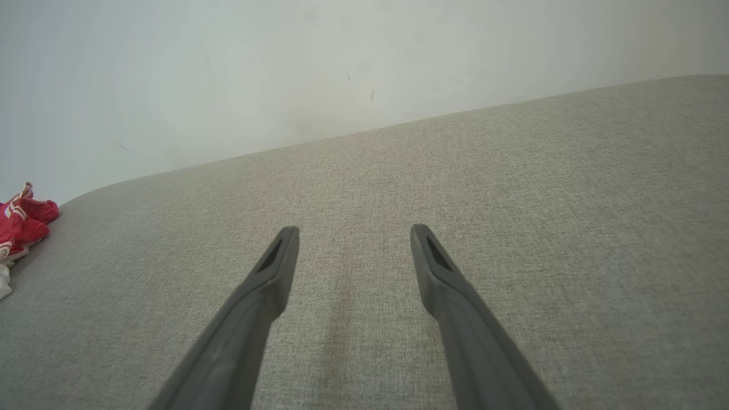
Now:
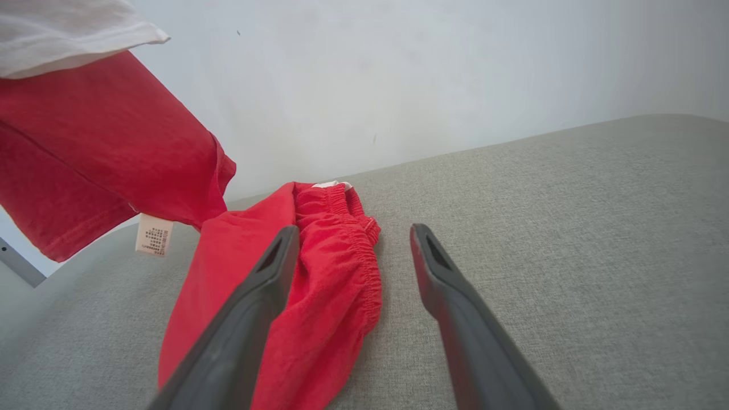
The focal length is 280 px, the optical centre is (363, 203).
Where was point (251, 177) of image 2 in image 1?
[231, 138]
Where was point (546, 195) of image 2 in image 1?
[589, 161]
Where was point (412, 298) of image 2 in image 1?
[413, 293]
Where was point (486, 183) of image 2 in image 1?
[508, 144]
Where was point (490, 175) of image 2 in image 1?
[514, 136]
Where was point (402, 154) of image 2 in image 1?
[403, 114]
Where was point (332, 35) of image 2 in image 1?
out of view
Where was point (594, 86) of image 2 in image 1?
[631, 40]
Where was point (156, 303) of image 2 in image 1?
[97, 283]
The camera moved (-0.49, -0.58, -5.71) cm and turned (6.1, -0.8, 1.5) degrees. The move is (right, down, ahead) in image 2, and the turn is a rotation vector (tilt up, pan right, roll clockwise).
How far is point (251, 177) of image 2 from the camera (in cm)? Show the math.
Same point in image 1: (231, 138)
Lens distortion: small
With the camera's turn undone = (231, 138) rotated by (-6.1, 0.8, -1.5) degrees = (237, 172)
Parallax in x = 237 - 251 = -14 px
Pixels from centre = 237 - 363 = -126 px
Depth = (focal length * move right - pixels from centre * move ahead) / parallax = (280 * (-0.49) - (-126) * (-5.71)) / (-14) = (-137.2 - 719.46) / (-14) = -856.66 / (-14) = 61.2 cm
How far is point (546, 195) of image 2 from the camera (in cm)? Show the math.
Same point in image 1: (589, 161)
Lens distortion: small
With the camera's turn undone = (589, 161) rotated by (-6.1, 0.8, -1.5) degrees = (592, 185)
Parallax in x = 592 - 546 = 46 px
Pixels from centre = 592 - 363 = 229 px
Depth = (focal length * move right - pixels from centre * move ahead) / parallax = (280 * (-0.49) - 229 * (-5.71)) / 46 = (-137.2 - (-1307.59)) / 46 = 1170.39 / 46 = 25.4 cm
